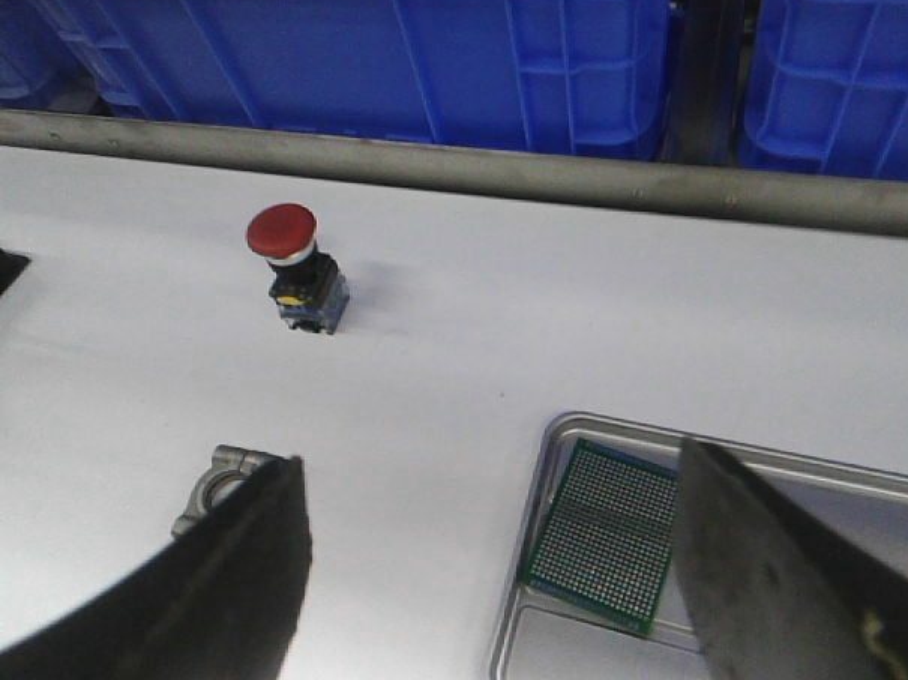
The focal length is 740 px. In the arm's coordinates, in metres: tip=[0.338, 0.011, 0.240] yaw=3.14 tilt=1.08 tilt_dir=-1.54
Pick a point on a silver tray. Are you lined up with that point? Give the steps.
Silver tray: at (902, 518)
Going straight down, the gripper lands: below the picture
Error right in the picture: about 0.171 m
Error up in the picture: about 0.092 m
Picture right, in the arm's axes = (cos(yaw), sin(yaw)) = (cos(3.14), sin(3.14)) = (-1.000, 0.002)
Picture up, in the arm's axes = (-sin(yaw), cos(yaw)) = (-0.002, -1.000)
Move = error right * picture right + error up * picture up = 0.171 * (-1.000, 0.002) + 0.092 * (-0.002, -1.000) = (-0.171, -0.092) m
New position = tip + move = (0.338, 0.011) + (-0.171, -0.092) = (0.167, -0.081) m
Length of the move = sqrt((-0.171)^2 + (-0.092)^2) = 0.194 m
Lined up (within 0.02 m)? 0.194 >= 0.02, so no
